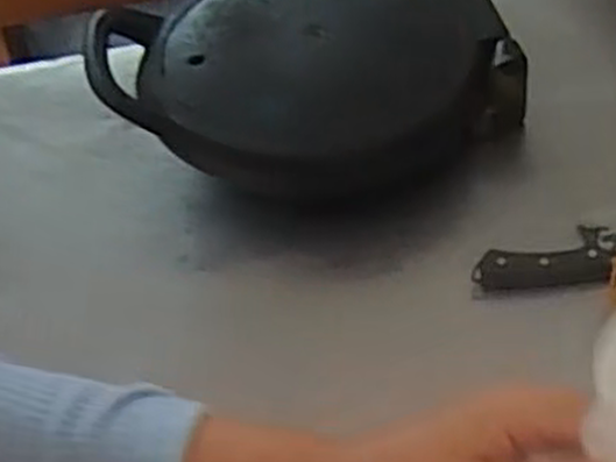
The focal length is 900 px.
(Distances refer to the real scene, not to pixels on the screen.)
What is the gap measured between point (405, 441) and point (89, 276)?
566 millimetres

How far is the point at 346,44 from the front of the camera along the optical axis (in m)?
0.91

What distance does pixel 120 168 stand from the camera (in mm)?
957

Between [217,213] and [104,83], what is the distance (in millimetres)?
149

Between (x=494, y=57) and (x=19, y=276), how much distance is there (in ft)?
1.58

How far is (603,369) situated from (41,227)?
69.1cm

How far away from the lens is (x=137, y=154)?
957 millimetres

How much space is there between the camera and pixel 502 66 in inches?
34.25

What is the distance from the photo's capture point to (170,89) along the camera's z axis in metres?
0.92

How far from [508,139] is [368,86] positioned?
149 mm

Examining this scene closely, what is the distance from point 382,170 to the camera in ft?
2.66

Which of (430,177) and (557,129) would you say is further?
(557,129)

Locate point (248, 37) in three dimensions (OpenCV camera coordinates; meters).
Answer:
(-0.051, -0.190, 0.931)

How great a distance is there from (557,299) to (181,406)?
0.45 meters

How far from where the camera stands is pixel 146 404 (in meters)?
0.43

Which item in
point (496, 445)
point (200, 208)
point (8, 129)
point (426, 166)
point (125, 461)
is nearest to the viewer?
point (496, 445)

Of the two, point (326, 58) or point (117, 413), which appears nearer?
point (117, 413)

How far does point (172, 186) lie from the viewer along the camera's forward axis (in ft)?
3.05

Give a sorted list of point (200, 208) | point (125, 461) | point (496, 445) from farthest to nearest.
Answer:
point (200, 208) → point (125, 461) → point (496, 445)

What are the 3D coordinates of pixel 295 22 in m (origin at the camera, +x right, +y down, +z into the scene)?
(-0.008, -0.207, 0.931)

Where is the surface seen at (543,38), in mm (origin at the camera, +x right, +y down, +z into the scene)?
(264, -220, 994)

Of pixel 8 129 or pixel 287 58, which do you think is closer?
pixel 287 58

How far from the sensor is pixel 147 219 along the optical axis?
0.92m
